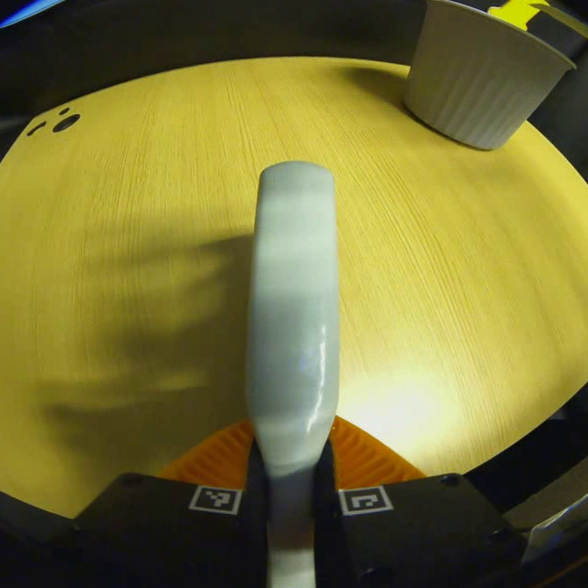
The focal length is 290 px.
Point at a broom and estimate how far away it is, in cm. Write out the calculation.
Pixel: (293, 315)
Edge pixels: (246, 383), (338, 383)
Span in pixels = 338 - 246 = 92 px
True span ≈ 3.1 cm
Distance = focal length * true span / span in pixels = 290 * 3.1 / 92 = 9.8 cm
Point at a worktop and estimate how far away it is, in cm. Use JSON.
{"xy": [142, 250], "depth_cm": 17.6}
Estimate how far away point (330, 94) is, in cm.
25.8
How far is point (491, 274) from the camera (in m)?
0.188
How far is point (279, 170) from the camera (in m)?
0.116
